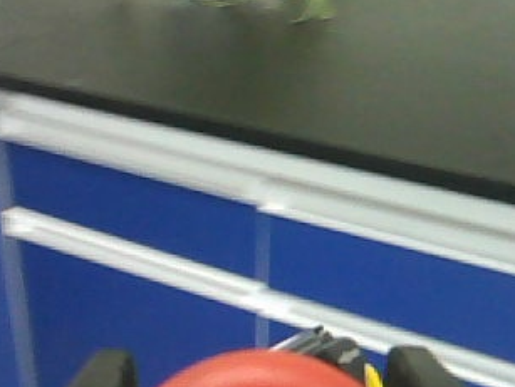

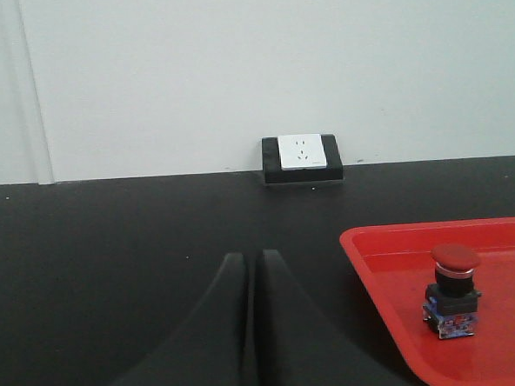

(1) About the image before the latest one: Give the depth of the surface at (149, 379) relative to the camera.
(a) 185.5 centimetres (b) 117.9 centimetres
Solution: (b)
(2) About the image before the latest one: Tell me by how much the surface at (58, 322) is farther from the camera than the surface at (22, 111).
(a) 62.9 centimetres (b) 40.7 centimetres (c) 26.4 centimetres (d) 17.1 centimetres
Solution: (d)
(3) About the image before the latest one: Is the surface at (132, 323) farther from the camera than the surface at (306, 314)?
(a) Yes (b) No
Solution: (a)
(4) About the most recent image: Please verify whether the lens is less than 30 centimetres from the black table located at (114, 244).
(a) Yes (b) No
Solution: (b)
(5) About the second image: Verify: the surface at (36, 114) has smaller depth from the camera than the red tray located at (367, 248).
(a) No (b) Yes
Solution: (a)
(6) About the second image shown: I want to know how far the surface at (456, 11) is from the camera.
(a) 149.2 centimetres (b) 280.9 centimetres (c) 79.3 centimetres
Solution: (c)
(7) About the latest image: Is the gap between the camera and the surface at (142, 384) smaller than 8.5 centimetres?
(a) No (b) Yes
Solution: (b)
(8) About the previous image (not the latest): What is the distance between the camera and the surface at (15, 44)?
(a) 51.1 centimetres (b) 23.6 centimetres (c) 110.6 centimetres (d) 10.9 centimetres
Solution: (c)
